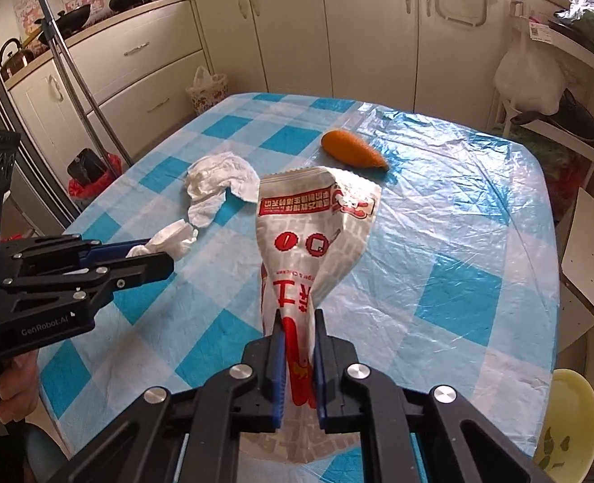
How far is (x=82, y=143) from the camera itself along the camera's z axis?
2.874ft

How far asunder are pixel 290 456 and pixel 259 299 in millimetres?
112

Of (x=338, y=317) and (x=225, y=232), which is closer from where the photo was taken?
(x=338, y=317)

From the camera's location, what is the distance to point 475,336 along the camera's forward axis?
141 mm

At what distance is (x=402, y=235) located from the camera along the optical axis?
0.202 m

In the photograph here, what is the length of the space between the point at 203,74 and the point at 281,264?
1357 millimetres

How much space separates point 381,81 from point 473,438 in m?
1.177

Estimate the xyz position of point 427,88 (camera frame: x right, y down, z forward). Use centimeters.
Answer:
(49.3, -58.6, 85.5)

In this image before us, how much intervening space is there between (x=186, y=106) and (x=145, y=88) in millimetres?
286

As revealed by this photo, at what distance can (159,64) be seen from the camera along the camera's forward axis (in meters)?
1.049

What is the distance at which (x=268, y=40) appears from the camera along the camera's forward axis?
1036 millimetres

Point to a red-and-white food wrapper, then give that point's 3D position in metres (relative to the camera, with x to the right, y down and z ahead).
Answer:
(314, 238), at (0.007, -0.001, 0.115)

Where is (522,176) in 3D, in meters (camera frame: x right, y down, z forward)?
(0.245, -0.073, 0.221)

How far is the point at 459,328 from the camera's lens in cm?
14.7

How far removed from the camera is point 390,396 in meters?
0.062

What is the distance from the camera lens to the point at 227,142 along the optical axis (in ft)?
1.076

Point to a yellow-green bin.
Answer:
(570, 427)

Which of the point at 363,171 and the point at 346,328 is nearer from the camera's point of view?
the point at 346,328

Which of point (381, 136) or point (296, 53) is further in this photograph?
point (296, 53)
